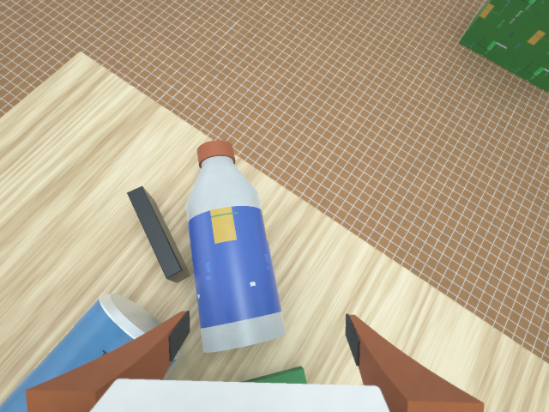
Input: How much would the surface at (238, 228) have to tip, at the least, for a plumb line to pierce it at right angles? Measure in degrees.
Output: Approximately 16°.
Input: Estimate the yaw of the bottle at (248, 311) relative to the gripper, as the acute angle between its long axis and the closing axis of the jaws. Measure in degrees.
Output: Approximately 78°.
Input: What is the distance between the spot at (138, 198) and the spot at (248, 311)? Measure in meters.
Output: Approximately 0.12 meters.
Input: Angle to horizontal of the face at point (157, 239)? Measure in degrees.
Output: Approximately 0°.
